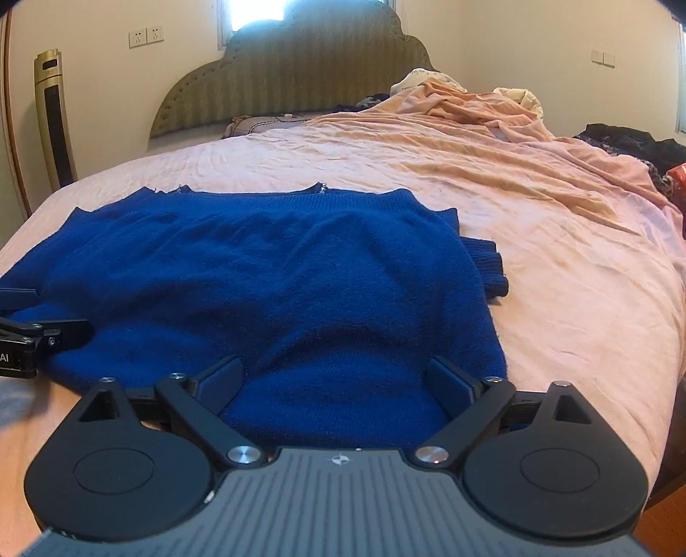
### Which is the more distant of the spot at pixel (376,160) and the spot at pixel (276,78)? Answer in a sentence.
The spot at pixel (276,78) sits farther back.

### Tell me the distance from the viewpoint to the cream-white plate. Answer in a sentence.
I can't see the cream-white plate here.

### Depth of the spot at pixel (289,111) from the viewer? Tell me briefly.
Approximately 56.8 in.

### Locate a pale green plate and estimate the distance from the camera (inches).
This photo doesn't show any pale green plate.

